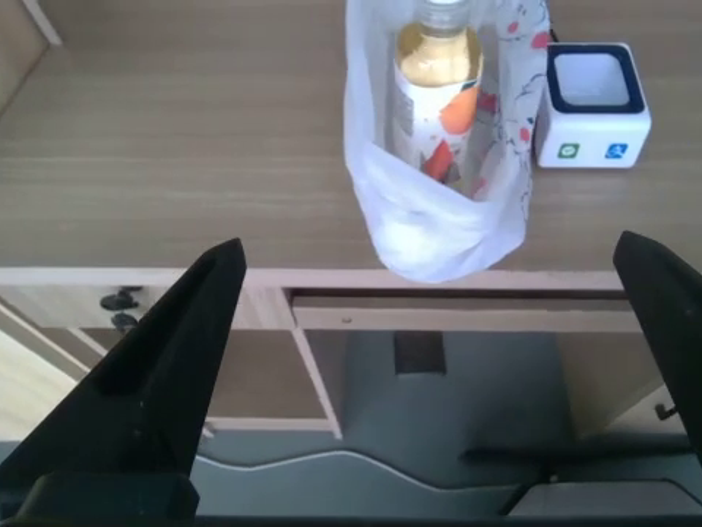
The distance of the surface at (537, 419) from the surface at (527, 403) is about 1.5 inches.
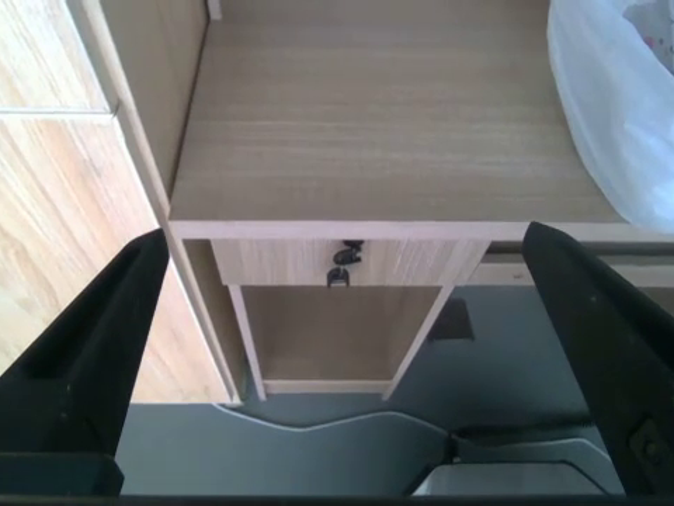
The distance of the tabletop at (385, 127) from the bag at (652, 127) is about 9.0 inches.
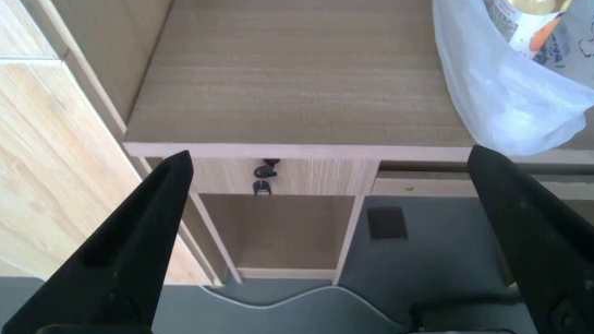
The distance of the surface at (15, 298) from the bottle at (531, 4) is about 54.3 inches.
